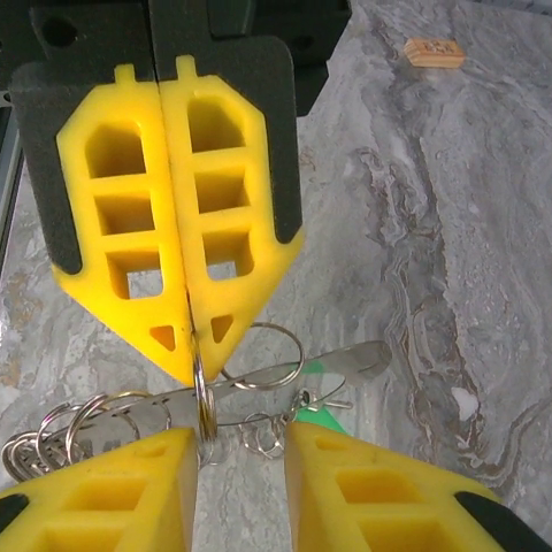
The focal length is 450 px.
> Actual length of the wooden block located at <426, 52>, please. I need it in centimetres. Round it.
~7 cm
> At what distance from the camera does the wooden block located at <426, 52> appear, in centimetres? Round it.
~47 cm
